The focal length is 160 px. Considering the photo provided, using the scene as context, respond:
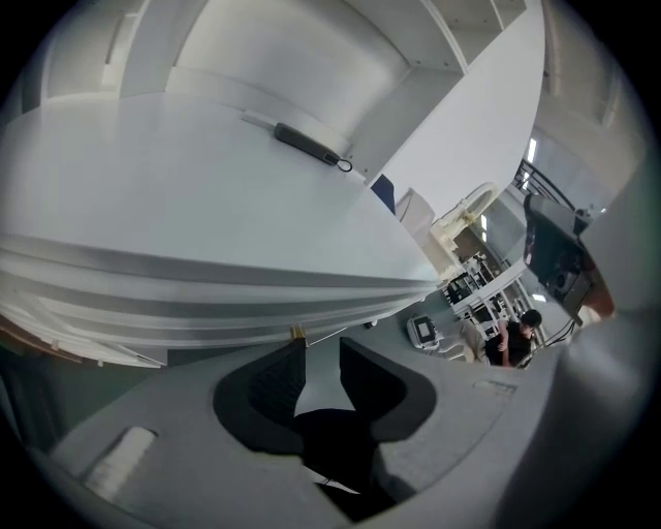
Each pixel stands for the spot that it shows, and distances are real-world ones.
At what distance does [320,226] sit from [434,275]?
0.263 meters

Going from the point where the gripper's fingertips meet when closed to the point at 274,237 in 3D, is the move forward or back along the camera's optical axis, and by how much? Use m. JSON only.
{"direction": "back", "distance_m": 0.019}

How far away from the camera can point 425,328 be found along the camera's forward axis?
1.246m

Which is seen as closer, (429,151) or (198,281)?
(198,281)

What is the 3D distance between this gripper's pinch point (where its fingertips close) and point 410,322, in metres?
1.550

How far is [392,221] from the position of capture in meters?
0.337

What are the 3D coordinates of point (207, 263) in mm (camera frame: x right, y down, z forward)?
(-51, 1, 57)

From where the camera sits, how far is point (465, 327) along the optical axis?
1333 millimetres

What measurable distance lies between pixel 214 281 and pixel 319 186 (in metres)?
0.182

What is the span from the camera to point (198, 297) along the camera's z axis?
0.065 meters

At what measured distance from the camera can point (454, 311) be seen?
2.815m

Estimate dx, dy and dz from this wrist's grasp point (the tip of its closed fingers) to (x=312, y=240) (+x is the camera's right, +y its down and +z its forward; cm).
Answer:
(-1.9, -7.0, 0.3)

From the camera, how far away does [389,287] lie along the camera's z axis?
160 millimetres

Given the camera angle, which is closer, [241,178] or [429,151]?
[241,178]

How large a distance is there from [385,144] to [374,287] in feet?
1.736

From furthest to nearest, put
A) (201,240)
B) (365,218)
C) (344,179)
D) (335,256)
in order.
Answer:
1. (344,179)
2. (365,218)
3. (335,256)
4. (201,240)

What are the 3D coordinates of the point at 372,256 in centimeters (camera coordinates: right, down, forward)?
(4.5, -0.6, 15.2)

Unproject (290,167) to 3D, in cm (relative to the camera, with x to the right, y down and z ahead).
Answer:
(-4.9, -13.0, 19.1)

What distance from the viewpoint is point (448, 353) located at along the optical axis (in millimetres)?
1463

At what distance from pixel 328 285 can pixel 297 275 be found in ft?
0.095

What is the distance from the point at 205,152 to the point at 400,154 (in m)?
0.848

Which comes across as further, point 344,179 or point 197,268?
point 344,179

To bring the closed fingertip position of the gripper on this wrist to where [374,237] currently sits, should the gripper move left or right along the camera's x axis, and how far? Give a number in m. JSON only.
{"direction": "right", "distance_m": 0.052}

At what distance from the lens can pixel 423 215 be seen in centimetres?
105.2

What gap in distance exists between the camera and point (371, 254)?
0.153 meters

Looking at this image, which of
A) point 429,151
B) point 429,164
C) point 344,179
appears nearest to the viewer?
point 344,179

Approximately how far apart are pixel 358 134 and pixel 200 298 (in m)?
0.738
